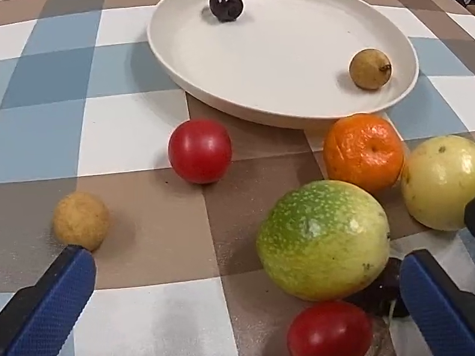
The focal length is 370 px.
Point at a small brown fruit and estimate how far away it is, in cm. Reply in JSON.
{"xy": [370, 68], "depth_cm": 23.3}
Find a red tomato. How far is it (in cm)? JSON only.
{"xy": [199, 150], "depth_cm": 16.9}
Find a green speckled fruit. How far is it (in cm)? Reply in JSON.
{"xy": [323, 237], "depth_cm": 12.0}
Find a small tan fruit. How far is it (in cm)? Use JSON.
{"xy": [81, 220], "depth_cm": 14.0}
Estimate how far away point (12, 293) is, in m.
0.131
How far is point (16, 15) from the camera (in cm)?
29.7
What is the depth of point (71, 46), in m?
0.263
